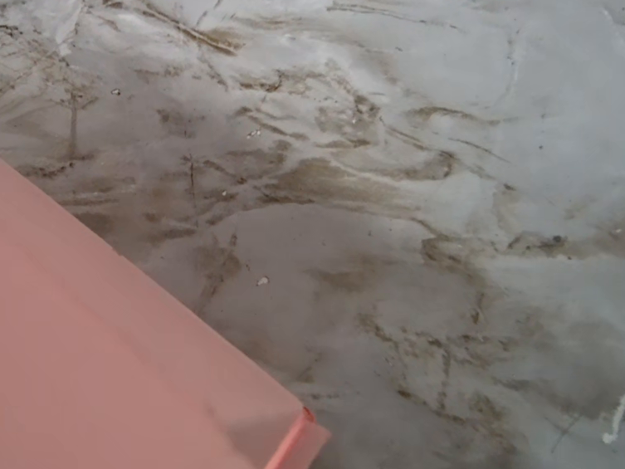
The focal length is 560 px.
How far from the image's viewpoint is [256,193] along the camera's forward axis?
0.215 metres

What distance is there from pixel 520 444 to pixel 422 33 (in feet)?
0.497

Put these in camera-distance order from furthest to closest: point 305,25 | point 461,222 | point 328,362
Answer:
point 305,25
point 461,222
point 328,362

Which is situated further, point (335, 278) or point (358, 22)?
point (358, 22)

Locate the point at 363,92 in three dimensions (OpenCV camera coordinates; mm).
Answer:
(18, -54, 238)

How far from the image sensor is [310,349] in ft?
0.637

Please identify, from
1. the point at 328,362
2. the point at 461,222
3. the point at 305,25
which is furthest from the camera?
the point at 305,25

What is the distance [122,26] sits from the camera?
244 millimetres

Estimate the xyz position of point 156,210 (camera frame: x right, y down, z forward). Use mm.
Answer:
(-61, -9, 209)

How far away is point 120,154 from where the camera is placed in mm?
217

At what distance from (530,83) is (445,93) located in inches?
1.26

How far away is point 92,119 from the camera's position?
223mm

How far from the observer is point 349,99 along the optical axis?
23.6 centimetres

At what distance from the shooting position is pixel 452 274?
8.24 inches

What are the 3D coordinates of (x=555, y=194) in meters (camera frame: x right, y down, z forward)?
(0.081, -0.014, 0.225)

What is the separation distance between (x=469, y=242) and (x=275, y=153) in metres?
0.075

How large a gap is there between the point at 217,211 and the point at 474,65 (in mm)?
118

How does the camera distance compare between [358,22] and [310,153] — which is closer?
[310,153]

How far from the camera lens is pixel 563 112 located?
23.9 cm

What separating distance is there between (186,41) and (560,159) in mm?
153

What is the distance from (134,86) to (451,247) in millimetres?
140

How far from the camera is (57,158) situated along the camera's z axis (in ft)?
0.705
